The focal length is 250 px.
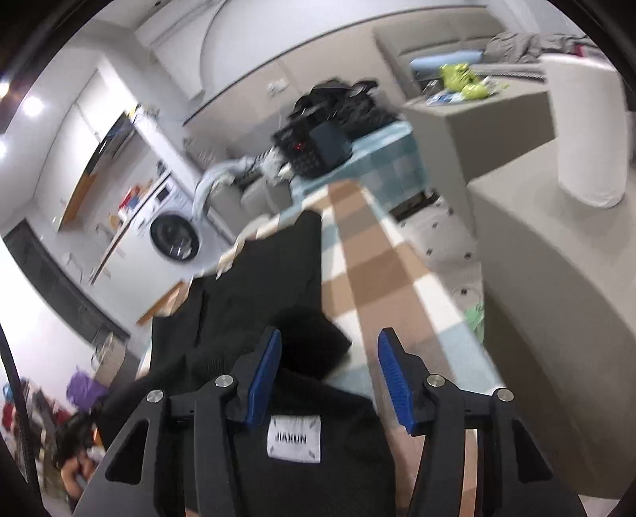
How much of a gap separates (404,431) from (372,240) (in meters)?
0.241

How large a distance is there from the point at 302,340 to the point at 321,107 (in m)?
0.951

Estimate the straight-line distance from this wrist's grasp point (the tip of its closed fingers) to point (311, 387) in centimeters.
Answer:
6.3

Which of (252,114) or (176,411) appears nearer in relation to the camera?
(176,411)

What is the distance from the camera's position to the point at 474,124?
0.419 m

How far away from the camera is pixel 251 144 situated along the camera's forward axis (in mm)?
2060

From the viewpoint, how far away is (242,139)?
6.625 feet

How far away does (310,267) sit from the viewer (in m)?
0.323

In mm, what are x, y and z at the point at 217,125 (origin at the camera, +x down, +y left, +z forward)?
(-1452, 1084, 1900)

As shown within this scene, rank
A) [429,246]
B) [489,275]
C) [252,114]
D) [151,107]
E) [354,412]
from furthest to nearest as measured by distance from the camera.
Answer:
1. [252,114]
2. [151,107]
3. [429,246]
4. [489,275]
5. [354,412]

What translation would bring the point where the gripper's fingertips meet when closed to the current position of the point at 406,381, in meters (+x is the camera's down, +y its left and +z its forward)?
(0.003, -0.028, -0.050)

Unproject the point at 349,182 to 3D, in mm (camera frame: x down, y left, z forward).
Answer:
(-197, -48, 503)

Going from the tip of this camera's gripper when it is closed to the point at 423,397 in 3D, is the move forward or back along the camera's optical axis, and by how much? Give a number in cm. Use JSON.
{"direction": "back", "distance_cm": 5.9}

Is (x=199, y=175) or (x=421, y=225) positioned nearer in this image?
(x=421, y=225)

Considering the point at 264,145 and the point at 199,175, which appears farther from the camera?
the point at 264,145

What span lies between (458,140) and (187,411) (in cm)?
63.9

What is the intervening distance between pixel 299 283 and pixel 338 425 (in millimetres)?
191

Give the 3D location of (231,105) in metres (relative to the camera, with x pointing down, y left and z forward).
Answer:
(-1.639, 0.945, 1.833)

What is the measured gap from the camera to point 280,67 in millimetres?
1727

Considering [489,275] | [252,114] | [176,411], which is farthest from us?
[252,114]

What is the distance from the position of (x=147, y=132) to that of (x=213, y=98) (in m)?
0.823

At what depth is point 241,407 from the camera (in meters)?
0.067

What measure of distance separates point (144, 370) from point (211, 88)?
2504 mm

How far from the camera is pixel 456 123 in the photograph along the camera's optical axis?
426 mm

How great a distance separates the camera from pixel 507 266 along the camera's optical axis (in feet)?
0.695

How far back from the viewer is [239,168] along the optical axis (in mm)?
1597

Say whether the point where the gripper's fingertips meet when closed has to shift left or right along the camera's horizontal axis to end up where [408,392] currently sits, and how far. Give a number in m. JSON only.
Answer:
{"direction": "right", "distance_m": 0.027}
